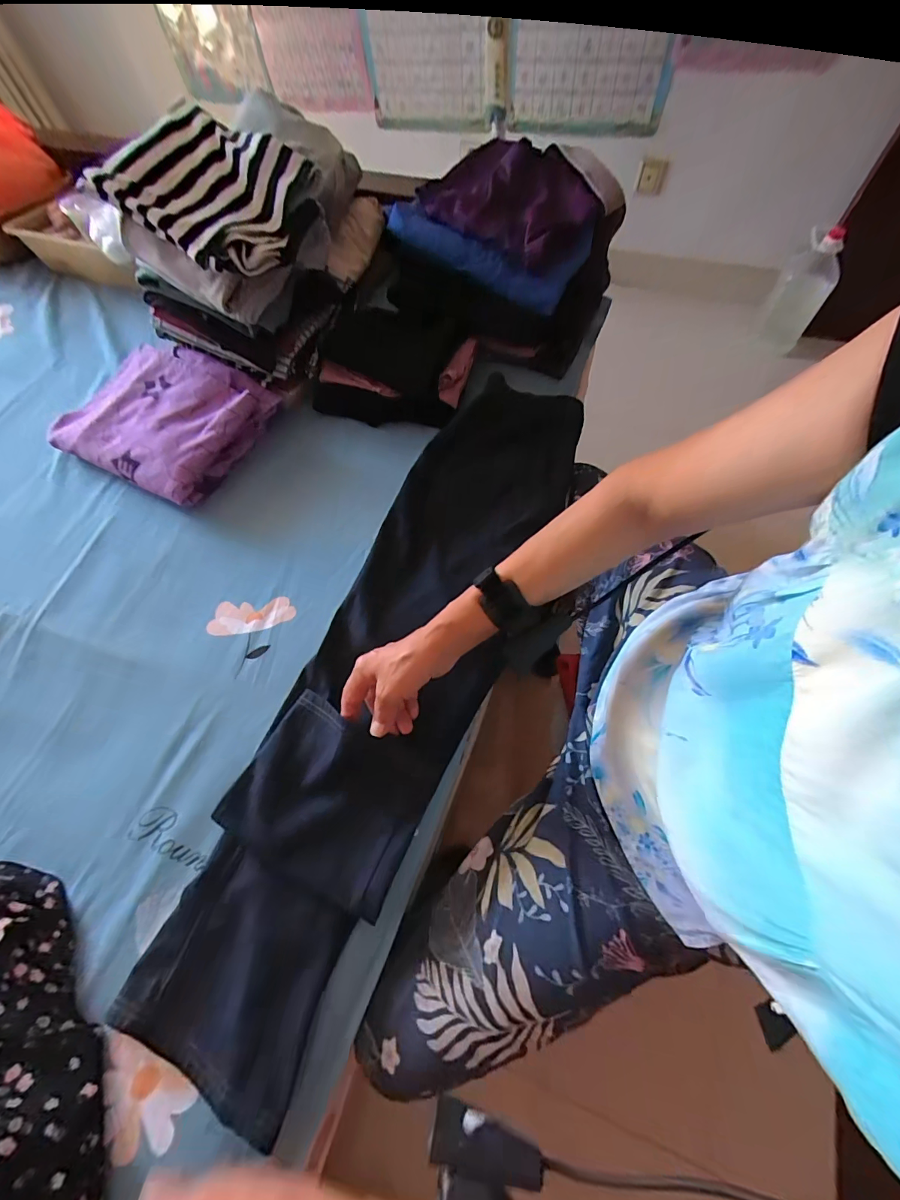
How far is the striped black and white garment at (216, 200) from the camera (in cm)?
56.6
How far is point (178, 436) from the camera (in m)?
0.649
